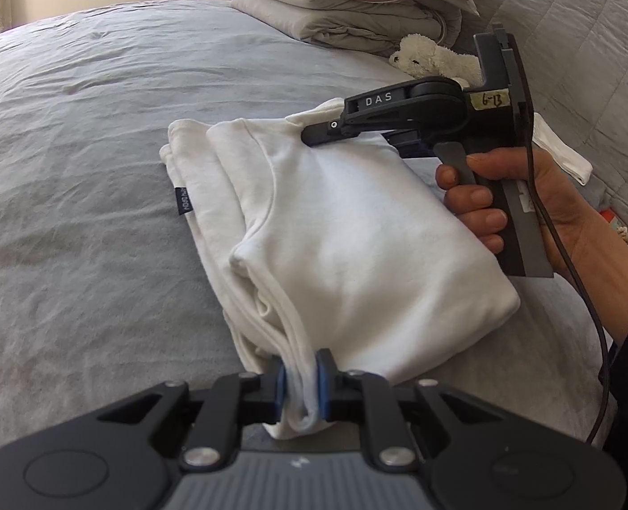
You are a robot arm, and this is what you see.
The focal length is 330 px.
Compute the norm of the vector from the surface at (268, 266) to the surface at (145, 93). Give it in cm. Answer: The distance is about 32.2 cm.
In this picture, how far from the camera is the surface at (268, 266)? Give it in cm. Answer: It's roughly 15.8 cm from the lens.
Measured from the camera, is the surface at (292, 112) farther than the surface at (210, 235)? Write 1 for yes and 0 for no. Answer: 1
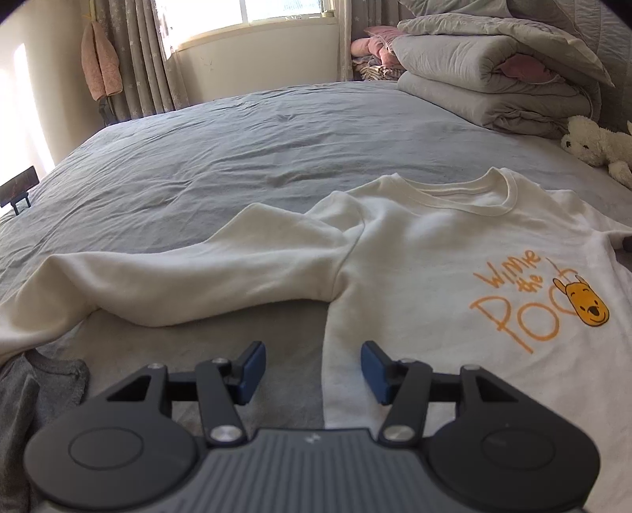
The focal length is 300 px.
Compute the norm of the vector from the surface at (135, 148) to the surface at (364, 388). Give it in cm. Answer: The distance is about 87.5 cm.
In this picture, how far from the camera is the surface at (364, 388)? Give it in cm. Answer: It's roughly 14.7 cm from the lens.
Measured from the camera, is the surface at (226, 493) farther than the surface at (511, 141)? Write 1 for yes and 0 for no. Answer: 0
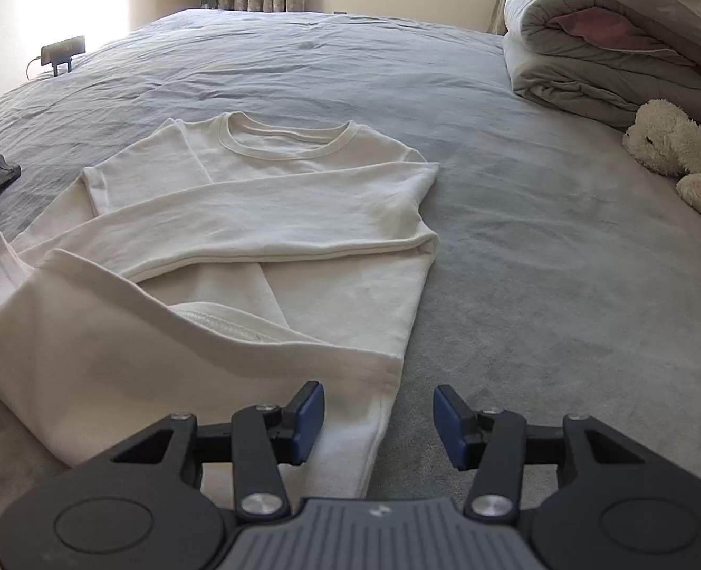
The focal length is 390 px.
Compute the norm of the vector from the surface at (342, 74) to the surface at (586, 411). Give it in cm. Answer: The distance is about 61.4 cm.
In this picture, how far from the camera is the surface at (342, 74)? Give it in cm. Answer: It's roughly 59.7 cm from the lens.
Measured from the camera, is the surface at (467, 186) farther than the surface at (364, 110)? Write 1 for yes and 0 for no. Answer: 0
